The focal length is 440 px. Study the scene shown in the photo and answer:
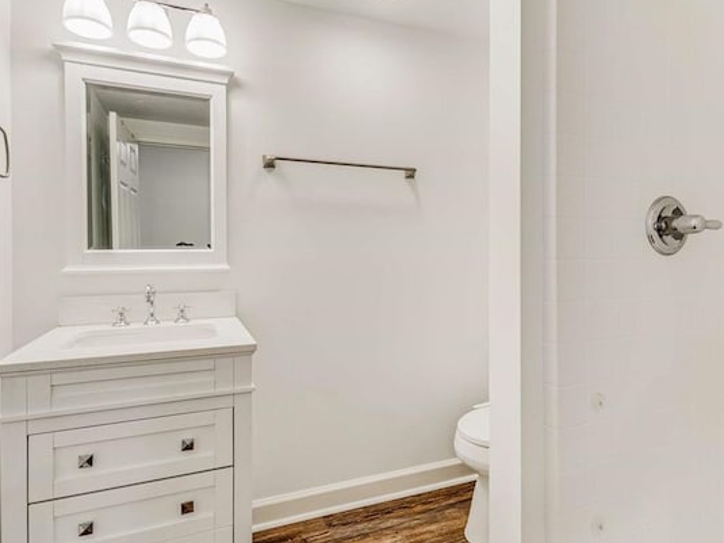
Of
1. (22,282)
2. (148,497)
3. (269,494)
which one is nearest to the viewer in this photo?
(148,497)

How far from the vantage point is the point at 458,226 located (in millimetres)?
2274

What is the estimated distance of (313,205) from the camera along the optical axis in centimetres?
196

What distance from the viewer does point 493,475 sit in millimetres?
1038

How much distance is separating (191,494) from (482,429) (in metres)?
1.07

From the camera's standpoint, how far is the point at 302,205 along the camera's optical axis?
194 cm

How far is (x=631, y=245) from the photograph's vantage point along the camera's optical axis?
42.7 inches

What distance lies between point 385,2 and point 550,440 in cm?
184

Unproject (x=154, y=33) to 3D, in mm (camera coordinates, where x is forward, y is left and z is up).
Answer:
(1568, 747, 858)

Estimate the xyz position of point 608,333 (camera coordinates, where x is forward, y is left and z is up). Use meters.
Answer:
(1.06, -0.58, -0.15)

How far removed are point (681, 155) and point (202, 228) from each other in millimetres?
1609

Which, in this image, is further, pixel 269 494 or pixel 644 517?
pixel 269 494

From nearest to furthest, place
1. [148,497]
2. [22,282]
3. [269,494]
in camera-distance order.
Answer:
1. [148,497]
2. [22,282]
3. [269,494]

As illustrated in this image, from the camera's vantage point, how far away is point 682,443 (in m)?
1.19

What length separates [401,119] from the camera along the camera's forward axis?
213 centimetres

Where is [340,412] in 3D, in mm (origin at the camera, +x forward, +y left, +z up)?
(2044, 102, -649)

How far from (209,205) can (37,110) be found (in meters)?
0.67

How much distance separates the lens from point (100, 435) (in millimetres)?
1241

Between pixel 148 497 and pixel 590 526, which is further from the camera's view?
pixel 148 497

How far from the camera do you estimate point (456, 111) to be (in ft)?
7.40

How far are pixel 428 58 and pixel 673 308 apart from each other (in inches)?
63.1

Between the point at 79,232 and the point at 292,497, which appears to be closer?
the point at 79,232

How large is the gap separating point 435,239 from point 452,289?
0.90 feet
